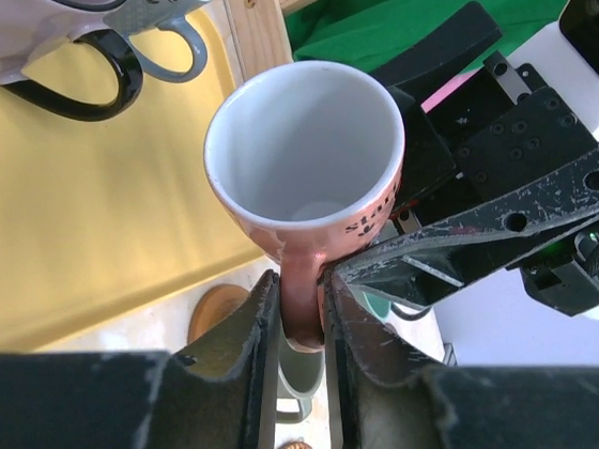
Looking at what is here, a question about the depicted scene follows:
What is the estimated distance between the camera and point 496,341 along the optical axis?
0.899 m

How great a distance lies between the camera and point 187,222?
0.967ft

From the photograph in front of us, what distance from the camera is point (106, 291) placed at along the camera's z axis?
0.227 meters

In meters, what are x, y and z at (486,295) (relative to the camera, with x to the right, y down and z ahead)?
(0.403, 0.153, 0.895)

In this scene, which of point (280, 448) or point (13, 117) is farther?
point (280, 448)

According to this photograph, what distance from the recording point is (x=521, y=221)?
0.534ft

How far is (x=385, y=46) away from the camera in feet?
1.262

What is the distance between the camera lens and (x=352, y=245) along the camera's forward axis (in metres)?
0.143

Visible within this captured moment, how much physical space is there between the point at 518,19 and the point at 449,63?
0.221 metres

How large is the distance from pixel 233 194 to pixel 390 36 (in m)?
0.303

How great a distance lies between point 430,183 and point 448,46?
0.065 m

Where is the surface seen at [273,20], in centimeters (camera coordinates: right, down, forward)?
(-2.5, -19.4, 39.7)

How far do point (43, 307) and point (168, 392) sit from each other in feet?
0.646

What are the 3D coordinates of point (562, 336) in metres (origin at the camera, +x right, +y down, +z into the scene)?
(0.539, 0.229, 0.845)

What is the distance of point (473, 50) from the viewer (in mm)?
193

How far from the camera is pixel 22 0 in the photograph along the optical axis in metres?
0.135

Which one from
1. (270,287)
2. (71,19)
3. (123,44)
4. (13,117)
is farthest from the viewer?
(13,117)

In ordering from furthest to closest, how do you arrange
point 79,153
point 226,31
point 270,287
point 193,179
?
point 226,31 → point 193,179 → point 79,153 → point 270,287

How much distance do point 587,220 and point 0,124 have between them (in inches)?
10.37

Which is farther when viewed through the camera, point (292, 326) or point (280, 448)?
point (280, 448)

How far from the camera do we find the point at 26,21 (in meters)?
0.145

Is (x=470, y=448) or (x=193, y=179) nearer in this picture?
(x=470, y=448)

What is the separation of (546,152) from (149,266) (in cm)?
22.2
